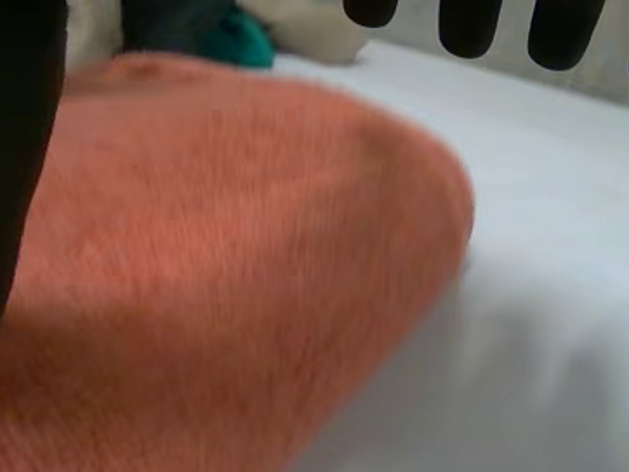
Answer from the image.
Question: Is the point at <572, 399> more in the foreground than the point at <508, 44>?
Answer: yes

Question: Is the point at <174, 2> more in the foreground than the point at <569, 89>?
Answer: yes

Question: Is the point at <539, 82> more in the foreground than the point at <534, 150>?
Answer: no

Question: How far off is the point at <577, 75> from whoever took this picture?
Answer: 59.8 centimetres

